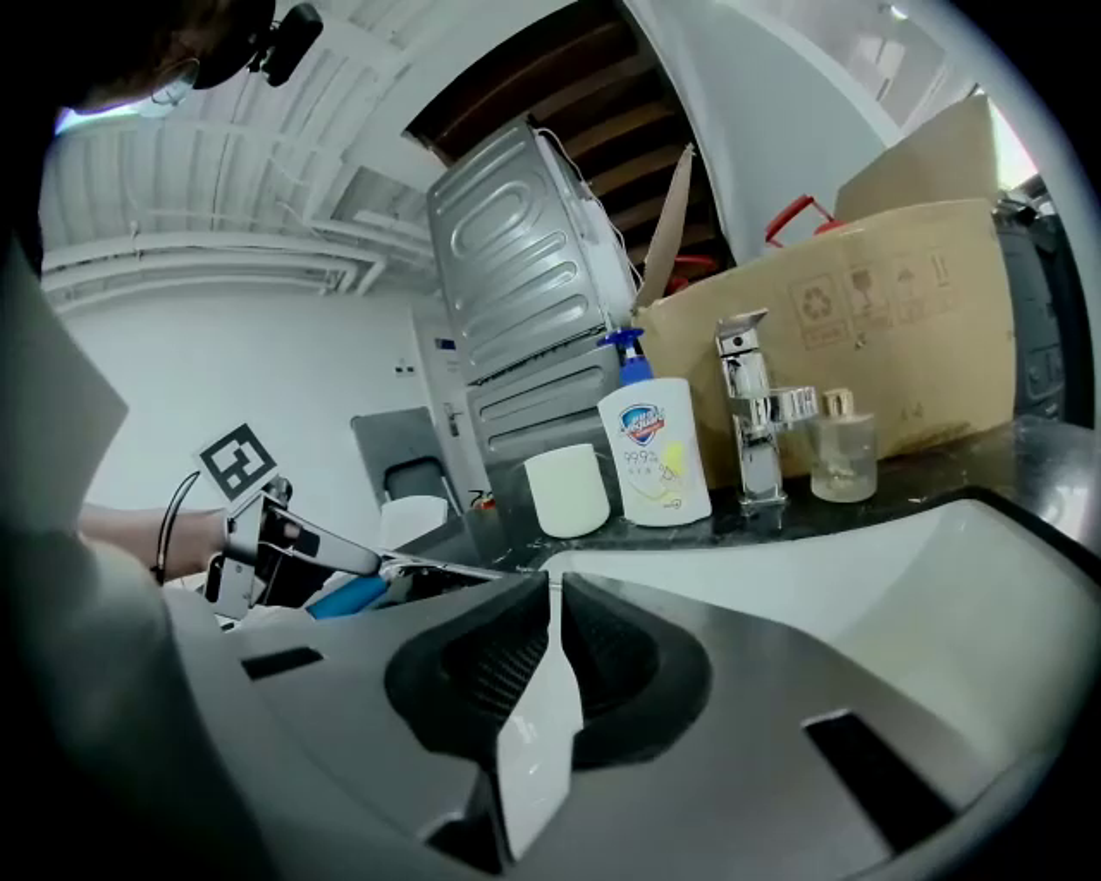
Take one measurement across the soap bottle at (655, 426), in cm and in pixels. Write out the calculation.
Physical size ~ 8.4 cm
Edge pixels: (608, 435), (693, 419)
Size in the image = sqrt((693 - 608)**2 + (435 - 419)**2) = 86 px
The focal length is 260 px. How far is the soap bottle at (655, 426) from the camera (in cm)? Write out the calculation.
Distance from the camera = focal length * physical size / size in the image = 260 * 8.4 / 86 = 25.4 cm
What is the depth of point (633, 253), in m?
1.600
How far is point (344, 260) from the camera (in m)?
1.441
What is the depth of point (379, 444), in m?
1.723
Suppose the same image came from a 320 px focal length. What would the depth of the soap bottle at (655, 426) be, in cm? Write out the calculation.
Distance from the camera = focal length * physical size / size in the image = 320 * 8.4 / 86 = 31.3 cm
